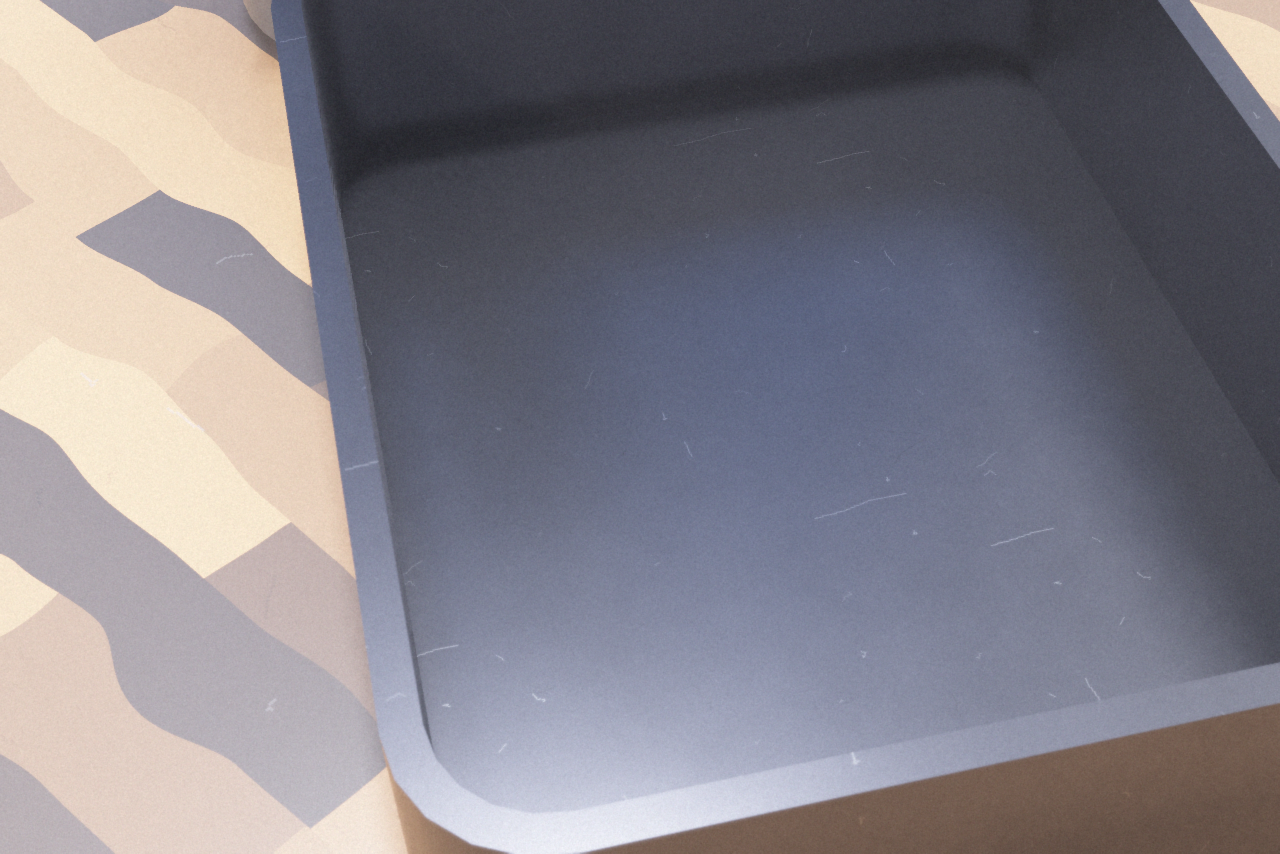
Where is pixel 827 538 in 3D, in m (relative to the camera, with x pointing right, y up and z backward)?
(0.045, -0.027, -0.423)

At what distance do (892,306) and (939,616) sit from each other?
102 millimetres

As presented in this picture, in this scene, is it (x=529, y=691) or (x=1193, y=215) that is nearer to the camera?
(x=529, y=691)

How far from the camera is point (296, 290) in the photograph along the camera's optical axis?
0.487 metres

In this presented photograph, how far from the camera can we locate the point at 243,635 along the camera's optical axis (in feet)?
1.349

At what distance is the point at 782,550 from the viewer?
0.421m

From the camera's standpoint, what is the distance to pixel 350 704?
1.306 feet

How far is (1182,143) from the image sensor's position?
45.0cm

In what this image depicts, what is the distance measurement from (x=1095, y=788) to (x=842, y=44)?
281 millimetres

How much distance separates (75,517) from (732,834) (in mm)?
211

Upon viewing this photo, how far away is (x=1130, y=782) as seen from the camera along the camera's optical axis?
1.051 ft

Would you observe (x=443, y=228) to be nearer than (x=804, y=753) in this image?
No

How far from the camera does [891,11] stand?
0.527 meters

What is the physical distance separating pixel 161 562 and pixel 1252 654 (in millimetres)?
257

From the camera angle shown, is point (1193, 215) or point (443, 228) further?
point (443, 228)

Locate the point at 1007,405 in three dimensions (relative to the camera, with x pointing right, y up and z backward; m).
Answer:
(0.094, 0.005, -0.451)

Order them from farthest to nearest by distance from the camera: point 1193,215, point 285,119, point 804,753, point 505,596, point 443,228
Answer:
point 285,119 > point 443,228 > point 1193,215 > point 505,596 > point 804,753

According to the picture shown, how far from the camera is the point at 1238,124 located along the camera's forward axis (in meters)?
0.420

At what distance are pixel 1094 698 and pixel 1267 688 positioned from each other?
0.268ft

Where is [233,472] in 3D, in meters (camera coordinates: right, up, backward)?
(-0.103, -0.011, -0.444)

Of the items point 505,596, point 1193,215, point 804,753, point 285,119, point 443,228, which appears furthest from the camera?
point 285,119

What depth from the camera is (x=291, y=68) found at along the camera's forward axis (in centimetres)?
43.6

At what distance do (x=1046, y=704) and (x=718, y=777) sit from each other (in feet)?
0.248
